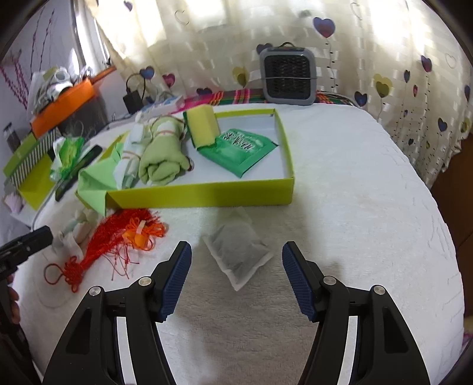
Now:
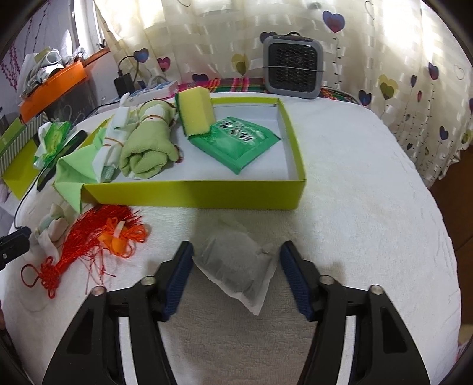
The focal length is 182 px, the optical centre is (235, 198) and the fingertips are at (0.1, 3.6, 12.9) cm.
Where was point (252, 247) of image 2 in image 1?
[252, 237]
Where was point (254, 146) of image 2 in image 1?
[253, 153]
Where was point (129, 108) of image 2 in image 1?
[143, 125]
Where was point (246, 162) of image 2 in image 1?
[247, 167]
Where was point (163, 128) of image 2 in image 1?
[175, 142]
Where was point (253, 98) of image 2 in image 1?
[251, 110]
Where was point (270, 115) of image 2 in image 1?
[268, 125]
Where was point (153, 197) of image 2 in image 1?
[168, 200]
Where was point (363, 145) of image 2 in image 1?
[354, 145]
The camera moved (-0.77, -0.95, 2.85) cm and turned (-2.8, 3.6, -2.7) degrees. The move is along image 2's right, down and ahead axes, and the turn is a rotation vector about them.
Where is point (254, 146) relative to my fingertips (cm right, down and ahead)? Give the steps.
In image 1: (253, 153)
Lens distortion: small
With the camera's turn undone = (253, 153) rotated by (2.8, -3.6, 2.7) degrees = (244, 144)
Parallax in x = 244 - 254 = -10 px
Pixels from centre = 244 - 235 = 9 px
Depth = (focal length × move right - pixels from centre × move ahead) / parallax = (182 × (-0.77) - 9 × 2.85) / (-10) = (-140.14 - 25.65) / (-10) = -165.79 / (-10) = 16.6 cm
Right of the camera ≈ 1.8 cm
Down from the camera ≈ -4.9 cm
Offset = (right, down, depth) - fingertips = (1.8, -4.9, 16.6) - (0.1, 3.6, 12.9) = (1.7, -8.5, 3.7) cm
Would closing now pinch that exact spot? no
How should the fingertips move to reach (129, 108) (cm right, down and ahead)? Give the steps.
In image 1: (143, 125)
Lens distortion: too large to triangulate
Depth by eye ≈ 15.0 cm
Right of the camera ≈ -11.1 cm
Down from the camera ≈ -9.5 cm
Offset = (right, down, depth) - fingertips = (-11.1, -9.5, 15.0) - (0.1, 3.6, 12.9) = (-11.2, -13.1, 2.1) cm
Would closing now pinch that exact spot? no
